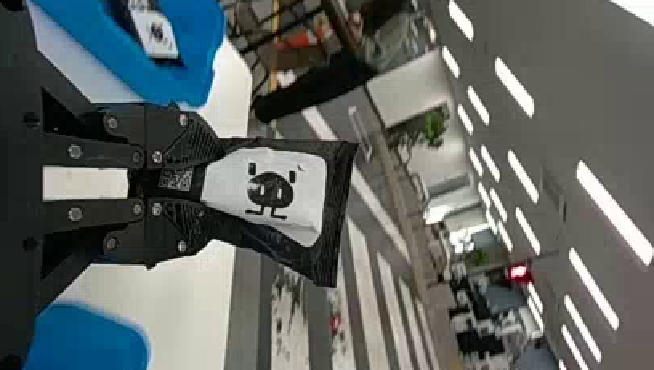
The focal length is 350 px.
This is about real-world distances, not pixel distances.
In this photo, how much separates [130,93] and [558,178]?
5343mm

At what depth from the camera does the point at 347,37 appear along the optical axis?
5.936ft

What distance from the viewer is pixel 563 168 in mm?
4380

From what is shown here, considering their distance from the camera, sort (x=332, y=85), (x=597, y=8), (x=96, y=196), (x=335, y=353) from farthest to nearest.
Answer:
(x=597, y=8), (x=335, y=353), (x=332, y=85), (x=96, y=196)

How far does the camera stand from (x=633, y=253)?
11.535ft

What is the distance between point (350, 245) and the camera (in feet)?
12.233

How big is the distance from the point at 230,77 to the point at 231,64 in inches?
2.04

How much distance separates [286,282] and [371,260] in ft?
7.177

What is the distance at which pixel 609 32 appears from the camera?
2813 mm

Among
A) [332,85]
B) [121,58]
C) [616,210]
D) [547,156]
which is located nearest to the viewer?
[121,58]

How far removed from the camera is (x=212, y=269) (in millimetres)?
502

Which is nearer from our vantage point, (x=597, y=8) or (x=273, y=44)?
(x=273, y=44)

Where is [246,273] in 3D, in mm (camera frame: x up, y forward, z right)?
(-479, 1900, -439)

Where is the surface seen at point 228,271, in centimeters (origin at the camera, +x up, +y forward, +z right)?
(-13.2, 53.4, -15.0)

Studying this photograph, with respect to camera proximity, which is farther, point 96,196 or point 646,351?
point 646,351

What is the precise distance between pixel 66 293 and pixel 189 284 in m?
0.154

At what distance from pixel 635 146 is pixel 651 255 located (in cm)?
110.0

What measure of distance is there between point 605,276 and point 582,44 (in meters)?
2.858

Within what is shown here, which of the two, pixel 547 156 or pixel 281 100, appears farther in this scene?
pixel 547 156

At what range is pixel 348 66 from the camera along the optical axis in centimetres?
194.4

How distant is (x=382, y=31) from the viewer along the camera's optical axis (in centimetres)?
198.8

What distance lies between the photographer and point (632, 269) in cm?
362.4

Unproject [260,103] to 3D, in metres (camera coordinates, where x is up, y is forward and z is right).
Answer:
(0.508, 2.158, -0.412)
